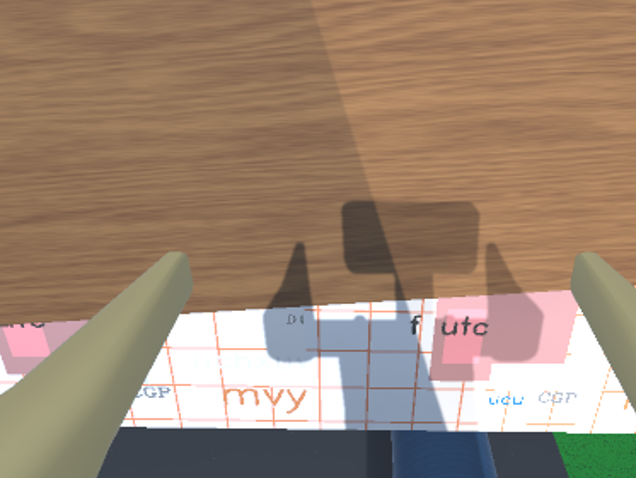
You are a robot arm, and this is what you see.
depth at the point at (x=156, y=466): 55 cm
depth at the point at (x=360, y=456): 54 cm
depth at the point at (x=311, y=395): 25 cm
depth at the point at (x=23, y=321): 24 cm
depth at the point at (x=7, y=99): 19 cm
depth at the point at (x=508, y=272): 21 cm
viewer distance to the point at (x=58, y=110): 19 cm
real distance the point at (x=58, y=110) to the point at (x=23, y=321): 10 cm
